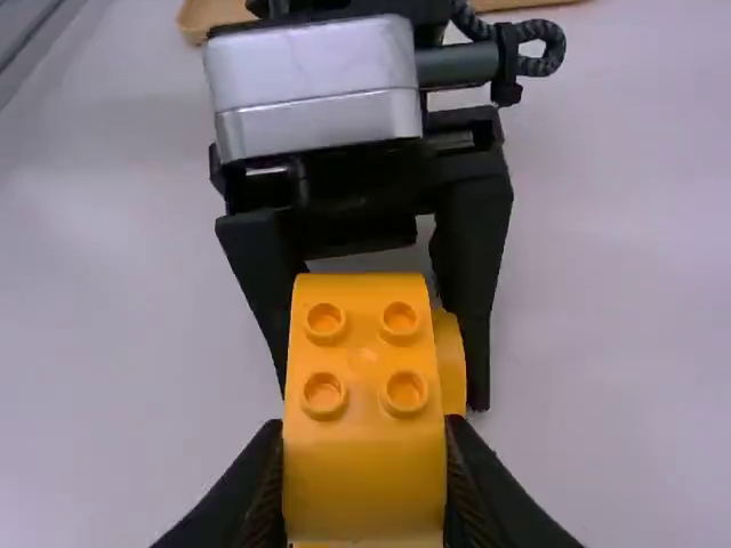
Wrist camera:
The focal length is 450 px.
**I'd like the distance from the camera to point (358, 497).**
~3.4 inches

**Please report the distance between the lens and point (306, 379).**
~3.5 inches

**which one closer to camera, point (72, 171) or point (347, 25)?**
point (347, 25)

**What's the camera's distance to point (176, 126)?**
~12.3 inches

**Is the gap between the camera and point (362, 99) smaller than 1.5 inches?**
no

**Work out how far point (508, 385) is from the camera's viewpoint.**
~6.9 inches

